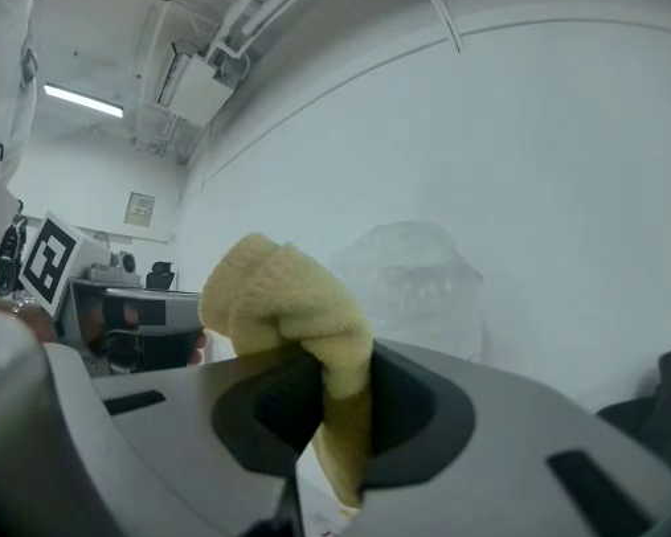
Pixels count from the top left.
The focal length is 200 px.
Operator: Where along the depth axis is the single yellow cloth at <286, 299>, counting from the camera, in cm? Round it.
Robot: 8 cm.
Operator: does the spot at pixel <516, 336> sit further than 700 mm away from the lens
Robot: no
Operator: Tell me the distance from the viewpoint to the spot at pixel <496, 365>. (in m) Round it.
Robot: Close to 0.36 m.
